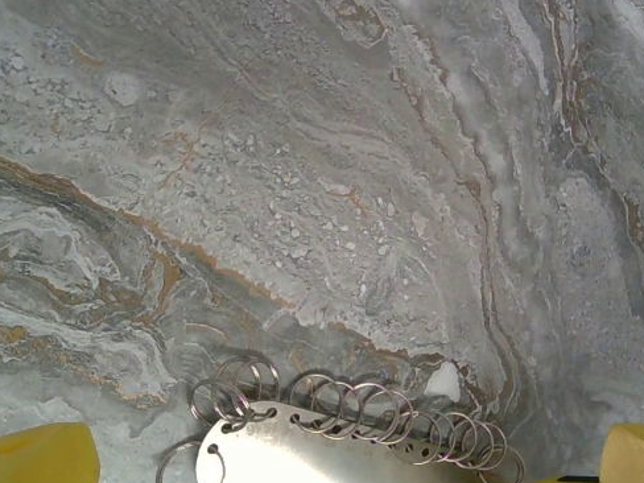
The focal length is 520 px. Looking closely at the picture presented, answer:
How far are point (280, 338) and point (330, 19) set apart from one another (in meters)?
0.123

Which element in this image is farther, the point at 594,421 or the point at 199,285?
the point at 594,421

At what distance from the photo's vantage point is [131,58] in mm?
170

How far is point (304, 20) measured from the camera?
19.4cm

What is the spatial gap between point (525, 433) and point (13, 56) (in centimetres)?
27.2

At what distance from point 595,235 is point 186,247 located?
21.6 centimetres

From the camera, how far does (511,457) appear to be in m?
0.259

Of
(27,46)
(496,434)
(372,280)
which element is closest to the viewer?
(27,46)

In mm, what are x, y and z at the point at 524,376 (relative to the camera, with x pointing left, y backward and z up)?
(-104, -259, -69)

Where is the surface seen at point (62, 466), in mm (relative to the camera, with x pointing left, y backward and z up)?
(43, -85, -37)

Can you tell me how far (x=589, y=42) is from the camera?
0.262 meters

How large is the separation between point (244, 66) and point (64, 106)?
61 mm

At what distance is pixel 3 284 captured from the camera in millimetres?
159

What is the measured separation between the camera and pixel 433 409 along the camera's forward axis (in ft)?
0.769

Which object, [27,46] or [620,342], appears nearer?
[27,46]

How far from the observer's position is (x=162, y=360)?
18.1cm

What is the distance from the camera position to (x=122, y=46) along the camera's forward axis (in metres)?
0.168

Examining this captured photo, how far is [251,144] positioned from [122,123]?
4.4cm

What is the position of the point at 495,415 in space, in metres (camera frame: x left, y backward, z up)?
(-0.086, -0.252, -0.086)

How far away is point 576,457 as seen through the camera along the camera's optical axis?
0.281 meters

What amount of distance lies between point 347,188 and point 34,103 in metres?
0.110

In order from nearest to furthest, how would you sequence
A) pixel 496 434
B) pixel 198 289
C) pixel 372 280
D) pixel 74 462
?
pixel 74 462, pixel 198 289, pixel 372 280, pixel 496 434

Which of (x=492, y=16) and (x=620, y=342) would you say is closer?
(x=492, y=16)
